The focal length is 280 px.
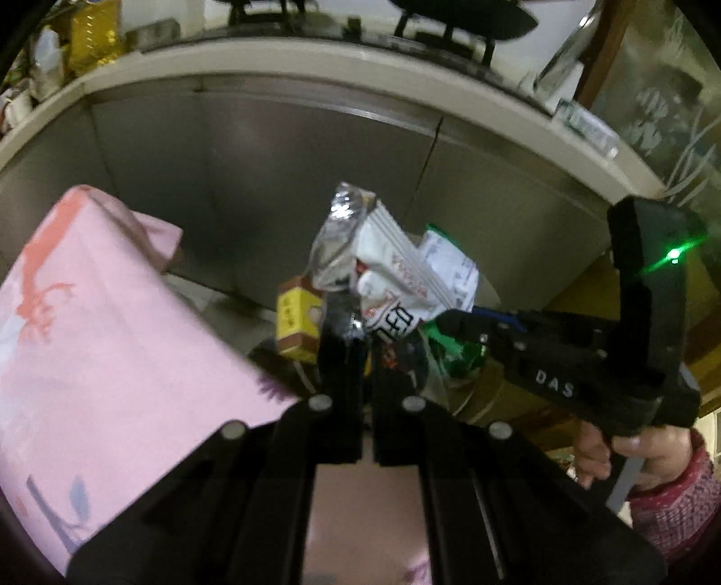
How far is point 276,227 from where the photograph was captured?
0.510 m

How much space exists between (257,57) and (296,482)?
41.3 centimetres

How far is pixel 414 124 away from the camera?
307 mm

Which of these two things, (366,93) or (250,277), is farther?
(250,277)

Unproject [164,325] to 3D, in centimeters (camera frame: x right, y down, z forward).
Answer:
(-13.9, 2.8, 15.6)

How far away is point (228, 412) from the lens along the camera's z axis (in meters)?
0.141

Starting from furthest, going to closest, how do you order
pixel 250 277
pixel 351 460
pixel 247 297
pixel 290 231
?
pixel 247 297
pixel 250 277
pixel 290 231
pixel 351 460

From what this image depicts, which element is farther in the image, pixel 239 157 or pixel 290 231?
pixel 290 231

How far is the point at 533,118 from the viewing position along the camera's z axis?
25.0 centimetres

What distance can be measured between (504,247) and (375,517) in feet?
1.417

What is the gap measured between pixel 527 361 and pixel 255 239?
1.823 ft

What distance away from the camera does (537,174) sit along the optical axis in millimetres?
310

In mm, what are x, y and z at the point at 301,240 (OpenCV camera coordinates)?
(-122, -86, 527)

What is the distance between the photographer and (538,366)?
0.106 m

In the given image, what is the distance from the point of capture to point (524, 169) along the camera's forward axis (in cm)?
31.2

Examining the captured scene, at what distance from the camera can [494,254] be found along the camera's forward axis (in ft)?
1.455

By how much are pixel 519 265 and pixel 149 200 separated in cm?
83.0
